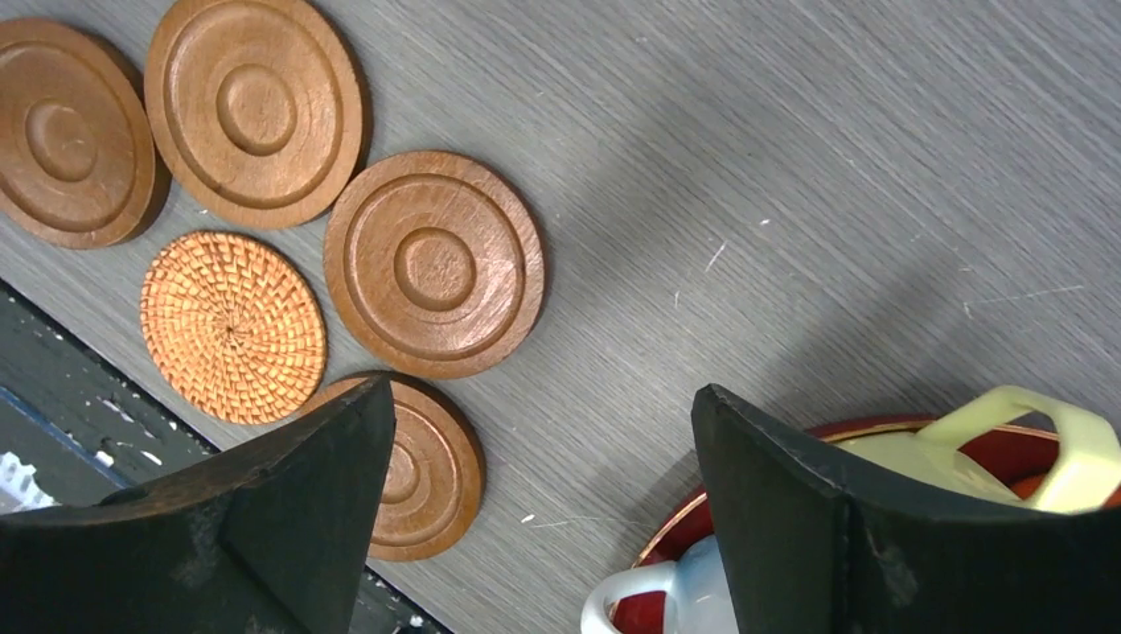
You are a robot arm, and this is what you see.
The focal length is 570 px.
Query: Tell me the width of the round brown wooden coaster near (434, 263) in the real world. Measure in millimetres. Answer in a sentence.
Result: It's about 108 millimeters across.
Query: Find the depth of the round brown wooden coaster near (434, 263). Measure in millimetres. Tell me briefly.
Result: 272 millimeters from the camera.
